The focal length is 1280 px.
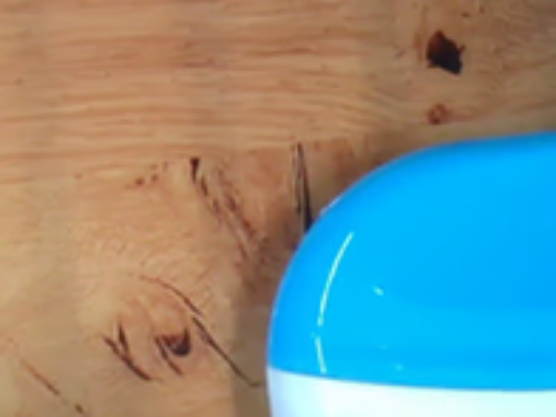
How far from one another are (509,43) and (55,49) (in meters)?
0.10

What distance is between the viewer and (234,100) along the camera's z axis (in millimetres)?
292

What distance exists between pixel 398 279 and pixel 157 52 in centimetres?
7.8

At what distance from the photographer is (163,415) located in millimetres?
288

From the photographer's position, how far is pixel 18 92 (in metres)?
0.29

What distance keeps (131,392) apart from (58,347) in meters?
0.02

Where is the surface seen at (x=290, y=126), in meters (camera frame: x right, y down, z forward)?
(0.003, -0.019, 0.292)

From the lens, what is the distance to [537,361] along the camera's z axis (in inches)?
10.19

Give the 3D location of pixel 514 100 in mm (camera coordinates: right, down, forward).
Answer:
(54, -25, 295)

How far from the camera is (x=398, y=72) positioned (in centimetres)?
29.4

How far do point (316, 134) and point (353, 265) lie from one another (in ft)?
0.13

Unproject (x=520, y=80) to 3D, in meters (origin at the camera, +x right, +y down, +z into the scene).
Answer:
(0.055, -0.029, 0.295)

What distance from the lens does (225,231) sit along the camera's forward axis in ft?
0.95

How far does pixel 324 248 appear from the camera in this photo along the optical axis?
0.27 metres

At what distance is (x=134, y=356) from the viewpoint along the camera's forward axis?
11.36 inches

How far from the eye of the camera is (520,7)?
296 mm

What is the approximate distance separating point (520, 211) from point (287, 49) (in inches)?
2.59
